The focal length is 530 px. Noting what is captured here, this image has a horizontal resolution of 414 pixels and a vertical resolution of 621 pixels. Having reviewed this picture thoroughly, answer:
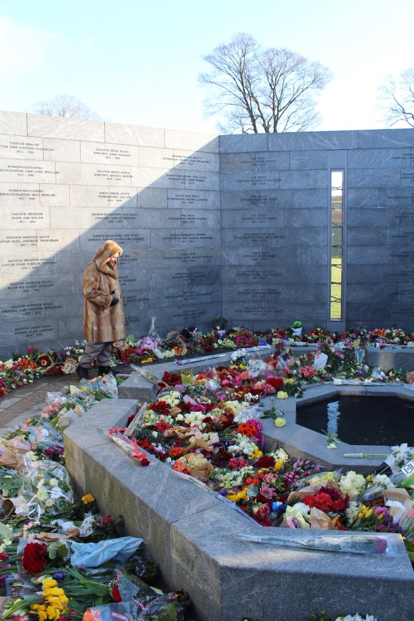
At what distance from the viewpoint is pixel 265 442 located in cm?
445

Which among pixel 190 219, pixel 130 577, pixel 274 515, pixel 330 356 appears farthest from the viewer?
pixel 190 219

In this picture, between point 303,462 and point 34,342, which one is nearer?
point 303,462

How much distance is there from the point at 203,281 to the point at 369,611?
8.60 meters

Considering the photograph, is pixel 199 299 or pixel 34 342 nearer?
pixel 34 342

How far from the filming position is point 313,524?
2957 millimetres

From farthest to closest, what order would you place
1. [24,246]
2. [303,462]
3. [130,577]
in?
[24,246] → [303,462] → [130,577]

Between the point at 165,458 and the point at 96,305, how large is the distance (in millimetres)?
3537

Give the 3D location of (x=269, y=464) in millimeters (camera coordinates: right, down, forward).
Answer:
(462, 1142, 3904)

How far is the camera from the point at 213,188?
1061 centimetres

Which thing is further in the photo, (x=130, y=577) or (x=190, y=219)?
(x=190, y=219)

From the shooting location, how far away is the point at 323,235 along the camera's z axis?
10336 mm

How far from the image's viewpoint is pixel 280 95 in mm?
28141

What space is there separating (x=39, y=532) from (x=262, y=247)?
7911 millimetres

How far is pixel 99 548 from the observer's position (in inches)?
118

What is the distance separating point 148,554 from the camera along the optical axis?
3.00 metres

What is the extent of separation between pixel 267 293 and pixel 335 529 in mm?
7825

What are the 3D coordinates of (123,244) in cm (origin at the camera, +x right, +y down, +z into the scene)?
(-151, -119, 952)

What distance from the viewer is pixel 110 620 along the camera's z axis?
2469mm

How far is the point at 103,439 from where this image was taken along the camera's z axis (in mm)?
4000

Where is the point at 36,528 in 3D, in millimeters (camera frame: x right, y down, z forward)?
(-1134, 1446, 3500)

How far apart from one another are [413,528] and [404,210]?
27.4 ft

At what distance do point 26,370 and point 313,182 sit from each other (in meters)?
6.33
